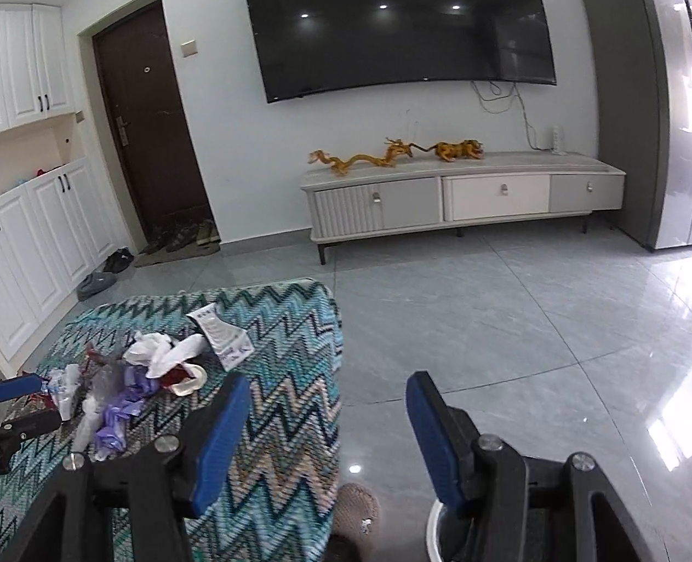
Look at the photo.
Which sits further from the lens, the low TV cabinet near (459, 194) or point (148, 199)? It's point (148, 199).
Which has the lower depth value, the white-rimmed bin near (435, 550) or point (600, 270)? Should be the white-rimmed bin near (435, 550).
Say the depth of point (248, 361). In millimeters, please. I'd say 424 mm.
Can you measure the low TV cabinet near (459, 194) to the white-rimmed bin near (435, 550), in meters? It comes to 1.452 m.
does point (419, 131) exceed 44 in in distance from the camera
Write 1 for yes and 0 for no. 1
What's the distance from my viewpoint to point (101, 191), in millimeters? Its depth is about 2093 mm.
